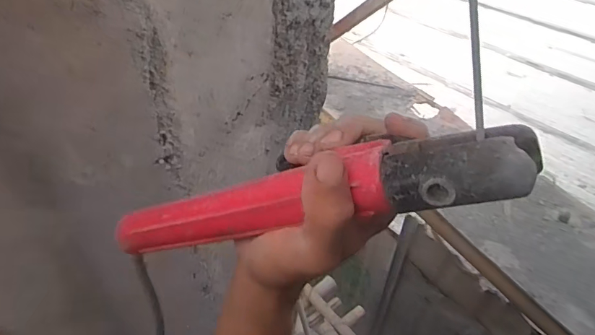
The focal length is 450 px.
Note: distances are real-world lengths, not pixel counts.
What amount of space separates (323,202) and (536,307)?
3.789 ft

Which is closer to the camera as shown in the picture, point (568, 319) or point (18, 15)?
point (18, 15)

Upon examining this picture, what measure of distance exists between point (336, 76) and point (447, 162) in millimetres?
1648

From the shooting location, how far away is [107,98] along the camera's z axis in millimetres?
531

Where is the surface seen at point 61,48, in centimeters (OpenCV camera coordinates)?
(-25.1, -12.6, 46.5)

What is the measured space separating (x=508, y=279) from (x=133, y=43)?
1.07 metres

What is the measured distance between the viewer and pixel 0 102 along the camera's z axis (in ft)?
1.50

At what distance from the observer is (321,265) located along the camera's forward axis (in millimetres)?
220

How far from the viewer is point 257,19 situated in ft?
2.40

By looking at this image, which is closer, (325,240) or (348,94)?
(325,240)

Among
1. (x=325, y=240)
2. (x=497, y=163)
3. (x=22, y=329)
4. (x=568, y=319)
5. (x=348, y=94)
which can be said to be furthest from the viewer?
(x=348, y=94)

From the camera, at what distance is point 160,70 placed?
567 millimetres

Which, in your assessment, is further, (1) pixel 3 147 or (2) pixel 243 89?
(2) pixel 243 89

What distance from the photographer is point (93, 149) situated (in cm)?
57.3

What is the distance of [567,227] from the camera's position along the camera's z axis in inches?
49.52

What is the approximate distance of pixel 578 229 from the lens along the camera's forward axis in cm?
125.0

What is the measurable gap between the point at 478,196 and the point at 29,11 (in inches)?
17.38

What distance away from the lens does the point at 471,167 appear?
0.603ft

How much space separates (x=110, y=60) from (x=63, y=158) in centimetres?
14.9

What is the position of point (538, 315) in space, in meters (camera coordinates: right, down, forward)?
(0.607, 0.372, 1.147)

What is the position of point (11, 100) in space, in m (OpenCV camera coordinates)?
(-0.304, -0.071, 0.465)

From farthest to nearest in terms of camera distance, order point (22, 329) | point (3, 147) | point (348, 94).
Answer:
point (348, 94), point (22, 329), point (3, 147)
